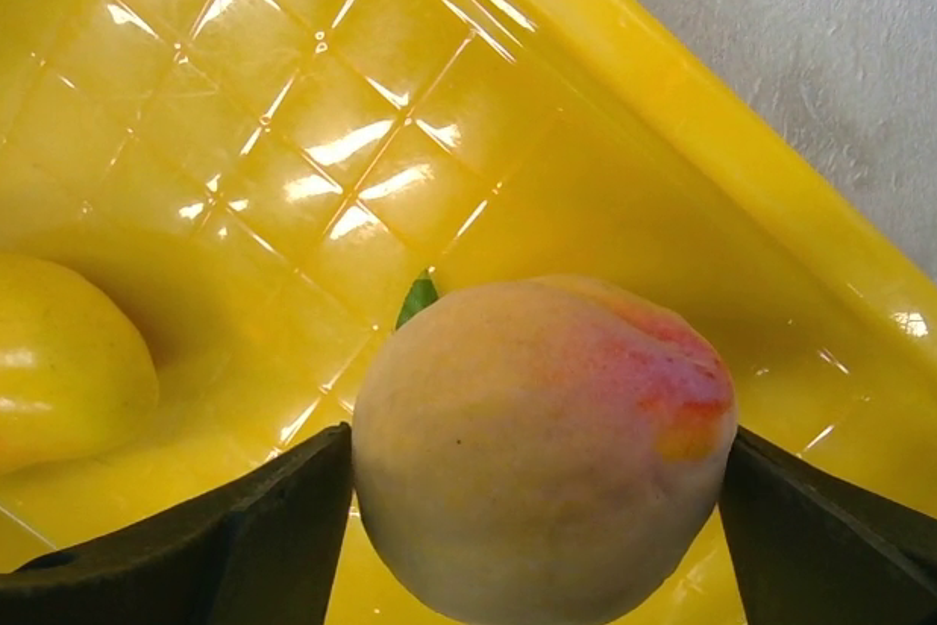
| the peach-coloured fruit at pixel (545,425) depth value | 11.0 cm |
